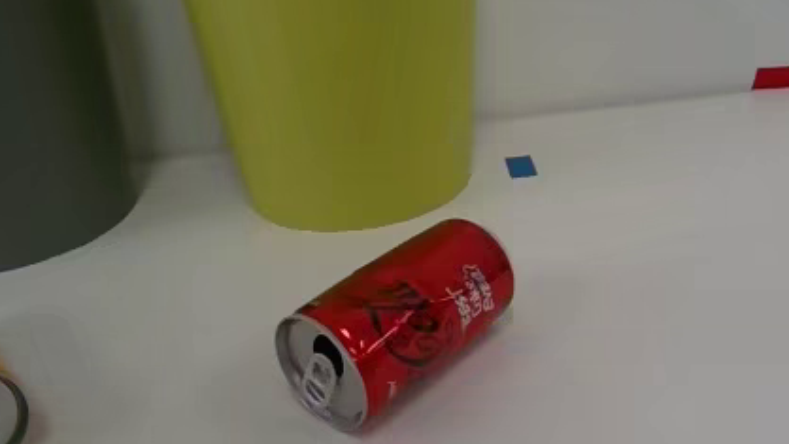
the shiny red can overall length: 11.1 cm
the shiny red can observed depth: 28.3 cm
the shiny red can grasp width: 5.3 cm
